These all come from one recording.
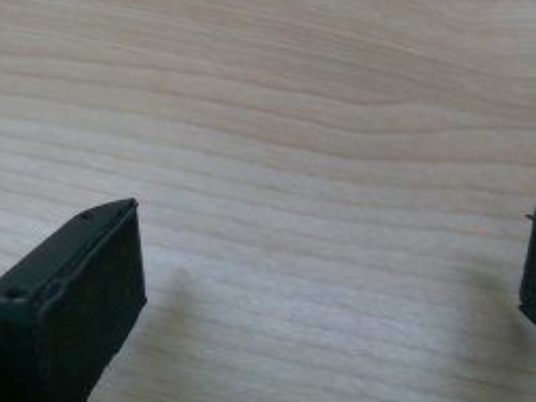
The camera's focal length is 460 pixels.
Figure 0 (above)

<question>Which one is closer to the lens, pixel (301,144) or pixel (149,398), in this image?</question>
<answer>Pixel (149,398).</answer>
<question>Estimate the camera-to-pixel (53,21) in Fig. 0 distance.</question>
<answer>About 5.9 inches.</answer>
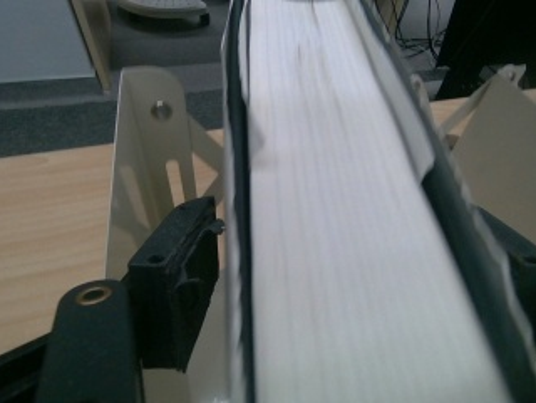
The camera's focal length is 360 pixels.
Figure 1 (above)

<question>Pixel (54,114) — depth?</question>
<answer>About 52.8 inches.</answer>
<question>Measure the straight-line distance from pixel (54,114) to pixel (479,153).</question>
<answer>About 57.4 inches.</answer>
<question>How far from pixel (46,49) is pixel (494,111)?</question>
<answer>About 57.1 inches.</answer>
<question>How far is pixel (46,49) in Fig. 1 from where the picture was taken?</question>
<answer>About 49.7 inches.</answer>
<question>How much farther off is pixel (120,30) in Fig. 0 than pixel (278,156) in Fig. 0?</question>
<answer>About 0.9 inches.</answer>
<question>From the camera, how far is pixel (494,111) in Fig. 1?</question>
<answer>About 8.4 inches.</answer>
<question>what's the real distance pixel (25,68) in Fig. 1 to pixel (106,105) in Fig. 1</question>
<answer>About 10.6 inches.</answer>
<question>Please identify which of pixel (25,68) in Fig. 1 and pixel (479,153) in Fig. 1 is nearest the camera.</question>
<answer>Pixel (479,153) in Fig. 1.</answer>
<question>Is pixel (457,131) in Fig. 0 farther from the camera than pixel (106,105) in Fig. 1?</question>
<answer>No.</answer>
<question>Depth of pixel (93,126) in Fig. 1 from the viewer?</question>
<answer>About 51.8 inches.</answer>
